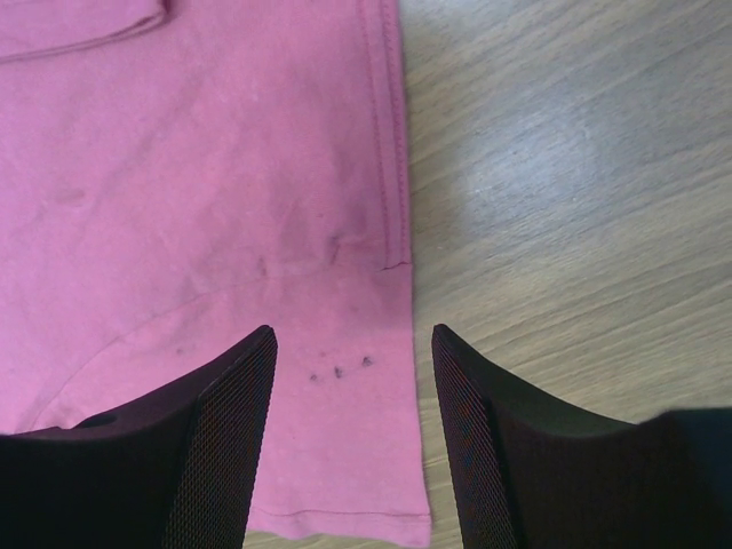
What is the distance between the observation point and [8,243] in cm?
19.3

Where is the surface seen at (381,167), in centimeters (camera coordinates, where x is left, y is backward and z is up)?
(-0.5, -16.7, 4.1)

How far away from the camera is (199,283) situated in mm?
195

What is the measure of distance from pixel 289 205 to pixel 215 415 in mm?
100

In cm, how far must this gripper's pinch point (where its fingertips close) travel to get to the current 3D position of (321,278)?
4.7

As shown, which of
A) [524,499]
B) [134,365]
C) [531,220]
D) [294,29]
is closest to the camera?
[524,499]

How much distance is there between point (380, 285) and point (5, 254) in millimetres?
165

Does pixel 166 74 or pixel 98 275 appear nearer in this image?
pixel 166 74

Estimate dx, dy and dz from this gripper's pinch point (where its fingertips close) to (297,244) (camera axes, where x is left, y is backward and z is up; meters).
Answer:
(0.023, -0.034, 0.033)

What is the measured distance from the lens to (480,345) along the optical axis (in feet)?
0.657

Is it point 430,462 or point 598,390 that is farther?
point 430,462

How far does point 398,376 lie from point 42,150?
174 millimetres

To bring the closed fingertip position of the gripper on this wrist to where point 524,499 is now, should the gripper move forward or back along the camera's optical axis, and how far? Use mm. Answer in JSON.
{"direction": "back", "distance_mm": 86}

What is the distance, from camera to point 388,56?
0.493 feet

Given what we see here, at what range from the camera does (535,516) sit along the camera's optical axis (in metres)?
0.062

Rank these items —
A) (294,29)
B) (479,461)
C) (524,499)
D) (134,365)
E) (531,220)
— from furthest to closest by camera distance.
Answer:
(134,365), (531,220), (294,29), (479,461), (524,499)

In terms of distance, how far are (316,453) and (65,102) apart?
19.2 cm

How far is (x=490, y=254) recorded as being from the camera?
18.0 centimetres

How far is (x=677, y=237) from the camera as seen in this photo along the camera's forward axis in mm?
172

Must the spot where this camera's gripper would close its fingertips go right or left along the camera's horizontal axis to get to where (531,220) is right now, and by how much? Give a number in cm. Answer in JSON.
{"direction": "right", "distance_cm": 6.8}

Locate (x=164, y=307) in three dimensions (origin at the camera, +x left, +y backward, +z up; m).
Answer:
(0.092, -0.202, -0.013)

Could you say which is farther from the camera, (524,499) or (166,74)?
(166,74)

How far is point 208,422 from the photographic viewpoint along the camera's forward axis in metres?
0.091

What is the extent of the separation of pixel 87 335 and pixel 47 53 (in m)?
0.121

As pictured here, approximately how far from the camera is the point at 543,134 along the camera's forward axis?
0.158 metres

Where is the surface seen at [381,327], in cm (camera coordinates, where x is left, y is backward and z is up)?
(-0.6, -19.9, -2.2)

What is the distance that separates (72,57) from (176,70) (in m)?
0.037
